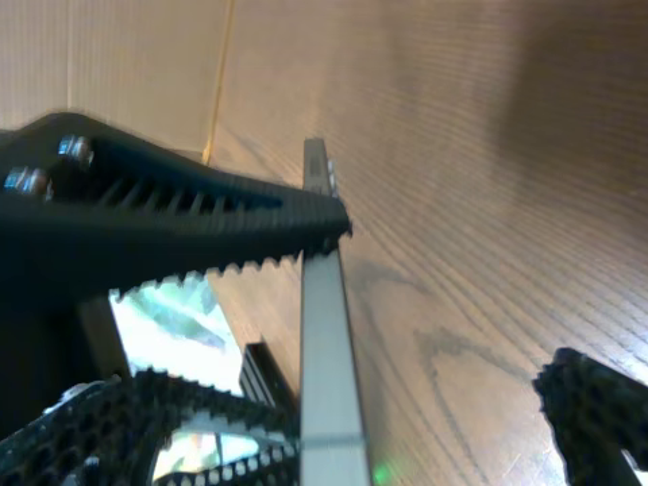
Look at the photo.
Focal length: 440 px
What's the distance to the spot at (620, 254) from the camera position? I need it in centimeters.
18.2 cm from the camera.
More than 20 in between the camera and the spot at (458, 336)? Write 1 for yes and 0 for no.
0
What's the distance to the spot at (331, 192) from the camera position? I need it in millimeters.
About 126 mm from the camera.
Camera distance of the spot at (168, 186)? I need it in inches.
It's 4.1 in away.
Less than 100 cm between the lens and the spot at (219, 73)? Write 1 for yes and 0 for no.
1
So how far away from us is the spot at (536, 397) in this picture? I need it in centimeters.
Looks like 21.4 cm.
